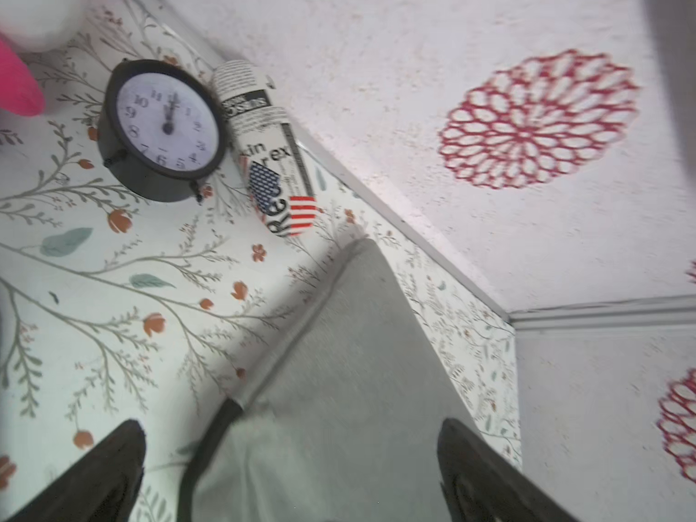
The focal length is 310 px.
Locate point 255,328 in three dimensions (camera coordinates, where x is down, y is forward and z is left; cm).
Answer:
(5.3, 25.0, 7.9)

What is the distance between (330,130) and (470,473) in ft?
1.143

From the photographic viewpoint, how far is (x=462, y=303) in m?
0.532

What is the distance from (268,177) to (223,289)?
94 mm

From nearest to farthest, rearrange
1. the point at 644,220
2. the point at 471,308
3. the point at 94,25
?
1. the point at 94,25
2. the point at 644,220
3. the point at 471,308

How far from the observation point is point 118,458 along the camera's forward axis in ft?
0.232

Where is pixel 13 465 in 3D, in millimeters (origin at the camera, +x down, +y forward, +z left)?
(101, 136, 175)

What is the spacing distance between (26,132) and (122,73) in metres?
0.069

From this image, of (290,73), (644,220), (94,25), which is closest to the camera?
(94,25)

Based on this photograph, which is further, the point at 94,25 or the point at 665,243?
the point at 665,243

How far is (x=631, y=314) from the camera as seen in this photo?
2.056 feet

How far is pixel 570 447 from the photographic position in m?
0.637

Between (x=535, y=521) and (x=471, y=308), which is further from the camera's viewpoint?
(x=471, y=308)

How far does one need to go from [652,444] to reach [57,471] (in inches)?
31.32

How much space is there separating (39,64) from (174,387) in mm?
223

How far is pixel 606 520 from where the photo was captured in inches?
22.49

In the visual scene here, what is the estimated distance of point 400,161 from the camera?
0.404m

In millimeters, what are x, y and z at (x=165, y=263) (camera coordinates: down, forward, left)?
(1, 208, 135)

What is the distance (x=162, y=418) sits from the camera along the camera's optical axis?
0.622ft

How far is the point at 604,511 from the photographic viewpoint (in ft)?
1.892

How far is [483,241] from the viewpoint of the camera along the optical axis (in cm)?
51.9

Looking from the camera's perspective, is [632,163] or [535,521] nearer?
[535,521]

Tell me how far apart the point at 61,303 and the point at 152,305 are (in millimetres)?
51
